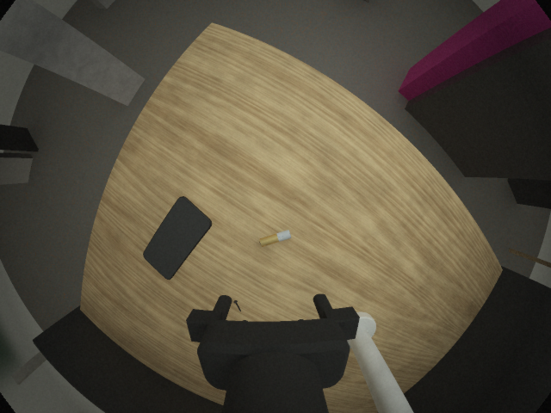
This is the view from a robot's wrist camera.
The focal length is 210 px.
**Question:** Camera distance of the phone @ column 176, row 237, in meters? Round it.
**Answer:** 0.33 meters

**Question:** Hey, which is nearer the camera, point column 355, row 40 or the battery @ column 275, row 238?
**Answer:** The battery @ column 275, row 238

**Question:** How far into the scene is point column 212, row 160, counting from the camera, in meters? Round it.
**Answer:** 0.32 meters

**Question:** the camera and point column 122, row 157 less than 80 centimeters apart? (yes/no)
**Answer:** Yes

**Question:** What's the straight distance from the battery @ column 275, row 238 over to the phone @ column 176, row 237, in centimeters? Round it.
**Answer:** 17 centimeters

